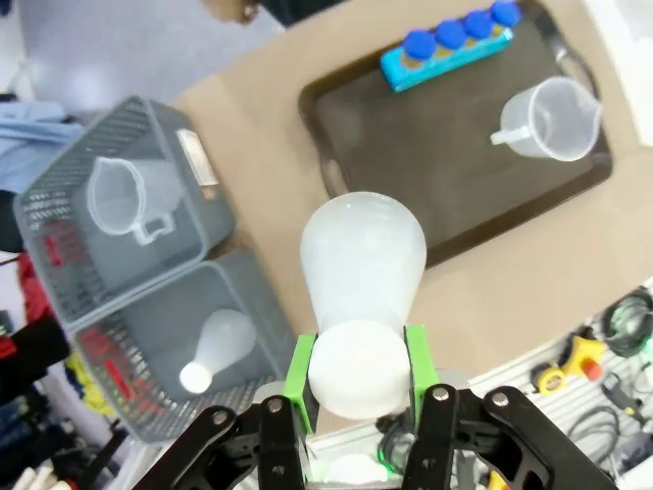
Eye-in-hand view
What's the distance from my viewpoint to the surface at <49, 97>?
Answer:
I'd say 141.6 cm.
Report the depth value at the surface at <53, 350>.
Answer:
It's about 124.2 cm away.
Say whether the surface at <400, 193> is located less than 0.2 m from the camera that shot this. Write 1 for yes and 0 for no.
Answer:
0
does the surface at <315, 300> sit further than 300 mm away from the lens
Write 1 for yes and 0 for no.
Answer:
0
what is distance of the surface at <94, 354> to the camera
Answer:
Roughly 48.8 cm from the viewpoint.
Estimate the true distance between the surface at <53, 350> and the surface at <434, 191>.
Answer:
Straight line: 161.5 cm.
